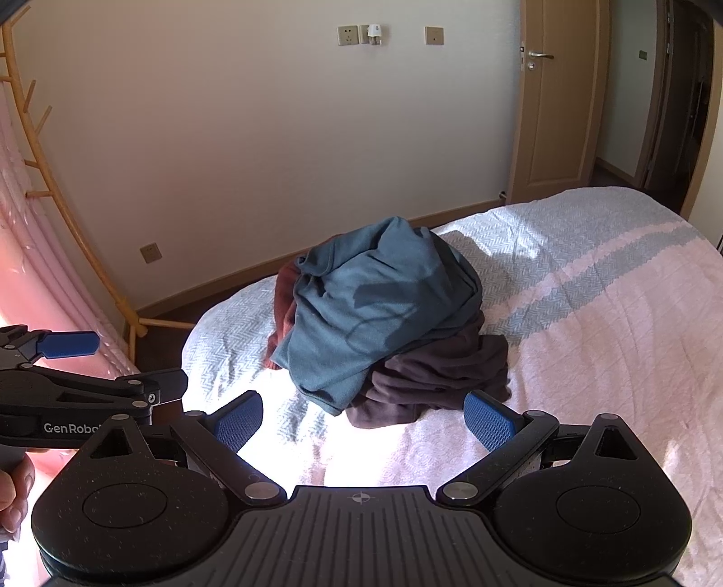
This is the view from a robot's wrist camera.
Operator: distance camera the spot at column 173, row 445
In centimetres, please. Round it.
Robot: 8 cm
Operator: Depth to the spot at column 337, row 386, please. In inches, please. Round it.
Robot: 14 in
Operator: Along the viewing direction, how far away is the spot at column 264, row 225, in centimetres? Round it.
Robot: 113 cm
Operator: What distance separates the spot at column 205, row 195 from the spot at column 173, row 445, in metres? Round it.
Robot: 1.10 m
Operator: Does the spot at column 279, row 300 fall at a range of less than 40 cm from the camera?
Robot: no
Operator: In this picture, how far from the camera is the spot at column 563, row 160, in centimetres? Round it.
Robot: 128 cm
